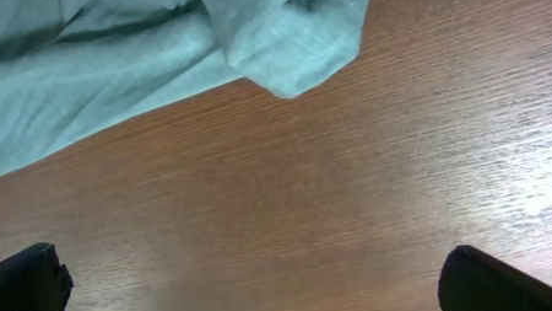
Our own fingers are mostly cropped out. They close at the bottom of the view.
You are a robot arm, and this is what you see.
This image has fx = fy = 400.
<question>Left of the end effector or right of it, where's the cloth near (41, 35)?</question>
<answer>left</answer>
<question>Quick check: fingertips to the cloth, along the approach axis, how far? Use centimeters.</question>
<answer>16.2</answer>
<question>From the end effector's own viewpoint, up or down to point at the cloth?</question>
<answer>up</answer>
